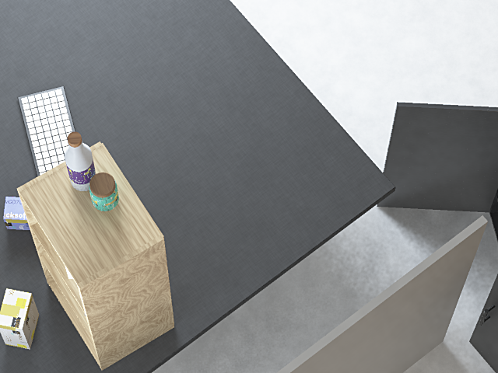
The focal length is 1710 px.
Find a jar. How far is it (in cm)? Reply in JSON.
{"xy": [103, 191], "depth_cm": 375.5}
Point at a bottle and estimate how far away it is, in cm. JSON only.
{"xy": [78, 162], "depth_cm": 371.7}
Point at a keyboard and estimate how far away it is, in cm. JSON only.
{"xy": [47, 127], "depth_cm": 461.4}
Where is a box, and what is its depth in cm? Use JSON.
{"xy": [18, 318], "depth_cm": 424.5}
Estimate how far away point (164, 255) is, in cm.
390.8
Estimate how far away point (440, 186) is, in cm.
508.7
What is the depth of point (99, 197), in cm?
376.7
